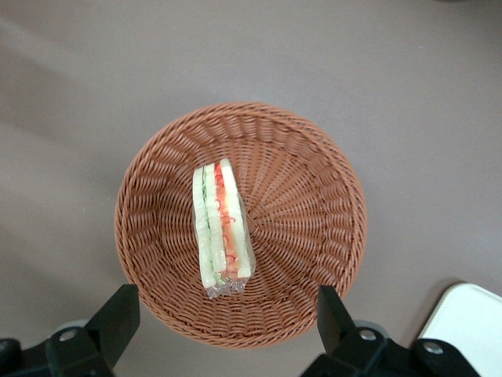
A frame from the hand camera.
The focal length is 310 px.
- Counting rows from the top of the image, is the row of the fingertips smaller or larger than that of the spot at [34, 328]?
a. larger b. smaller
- b
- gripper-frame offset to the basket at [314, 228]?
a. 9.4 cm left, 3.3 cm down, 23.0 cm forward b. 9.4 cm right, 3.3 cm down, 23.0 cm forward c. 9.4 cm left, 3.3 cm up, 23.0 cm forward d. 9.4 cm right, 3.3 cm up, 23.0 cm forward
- b
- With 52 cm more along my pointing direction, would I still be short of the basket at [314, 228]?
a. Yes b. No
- b
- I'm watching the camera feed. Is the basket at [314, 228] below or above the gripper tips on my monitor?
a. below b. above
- b
